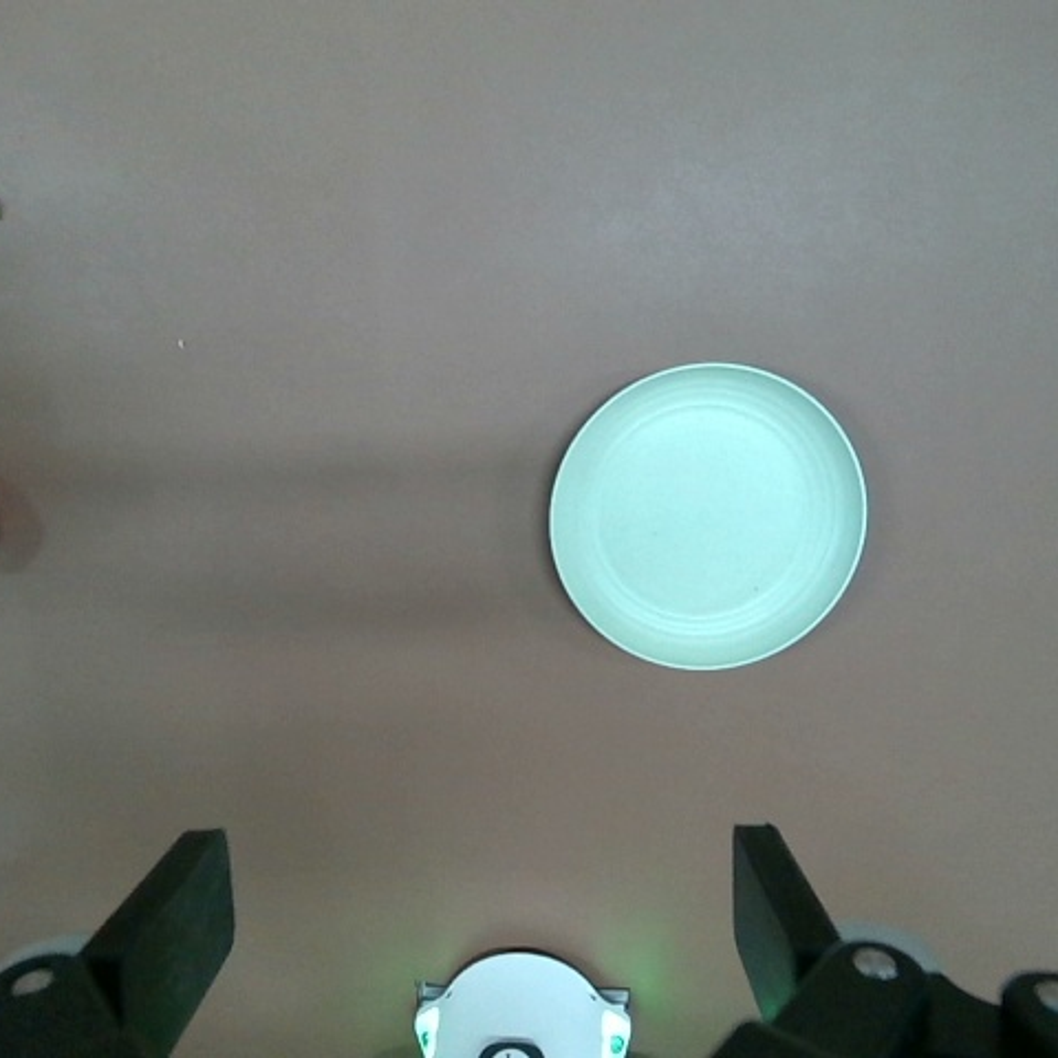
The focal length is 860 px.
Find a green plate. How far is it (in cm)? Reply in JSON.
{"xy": [706, 519], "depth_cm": 62.3}
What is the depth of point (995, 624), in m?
0.636
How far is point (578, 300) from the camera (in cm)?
59.5
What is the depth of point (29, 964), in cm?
10.6
